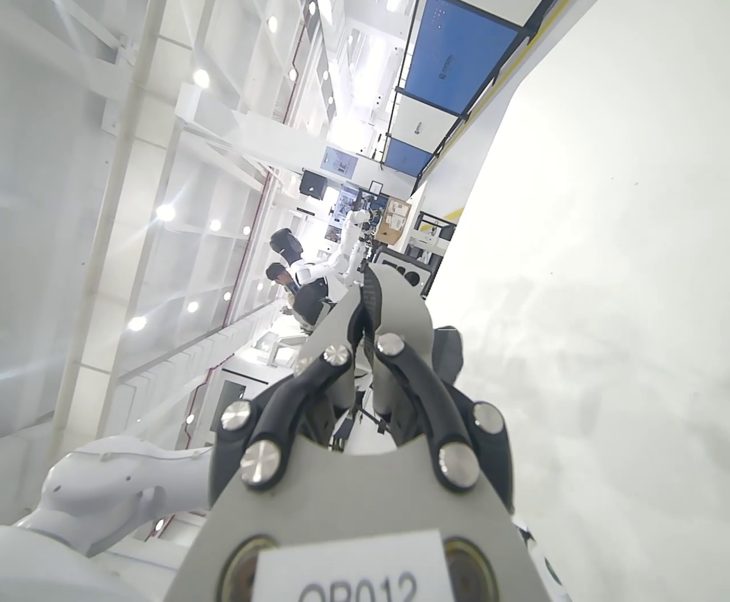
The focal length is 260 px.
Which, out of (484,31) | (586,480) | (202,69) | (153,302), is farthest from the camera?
(153,302)

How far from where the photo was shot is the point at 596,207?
22.4cm

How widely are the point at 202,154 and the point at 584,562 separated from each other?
4.809 meters

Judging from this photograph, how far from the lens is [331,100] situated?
4.853 metres

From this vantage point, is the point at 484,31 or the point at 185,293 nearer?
the point at 484,31

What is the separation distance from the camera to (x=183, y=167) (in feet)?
11.408

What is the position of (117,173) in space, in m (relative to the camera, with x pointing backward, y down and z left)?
(-2.828, -1.227, 2.945)

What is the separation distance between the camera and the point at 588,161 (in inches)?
9.82

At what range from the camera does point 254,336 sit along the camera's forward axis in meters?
5.401

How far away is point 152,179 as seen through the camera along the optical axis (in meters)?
2.953

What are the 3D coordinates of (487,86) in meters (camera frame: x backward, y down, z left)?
(-2.850, -2.203, -1.199)

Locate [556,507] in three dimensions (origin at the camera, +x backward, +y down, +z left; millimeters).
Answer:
(-177, 157, -122)

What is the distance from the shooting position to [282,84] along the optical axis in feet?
13.892

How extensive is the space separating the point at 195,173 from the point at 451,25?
3.662 meters

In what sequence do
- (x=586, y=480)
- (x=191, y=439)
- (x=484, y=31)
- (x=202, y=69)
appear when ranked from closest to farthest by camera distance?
1. (x=586, y=480)
2. (x=484, y=31)
3. (x=202, y=69)
4. (x=191, y=439)

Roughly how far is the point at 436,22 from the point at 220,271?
4.707 metres

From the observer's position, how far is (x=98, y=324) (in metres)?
3.108

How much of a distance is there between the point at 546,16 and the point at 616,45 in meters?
2.825

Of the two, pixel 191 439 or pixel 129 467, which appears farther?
pixel 191 439

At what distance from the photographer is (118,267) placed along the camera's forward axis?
120.15 inches

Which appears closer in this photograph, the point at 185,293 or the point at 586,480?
the point at 586,480

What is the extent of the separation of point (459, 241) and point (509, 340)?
280 millimetres

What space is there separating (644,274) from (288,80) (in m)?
5.623
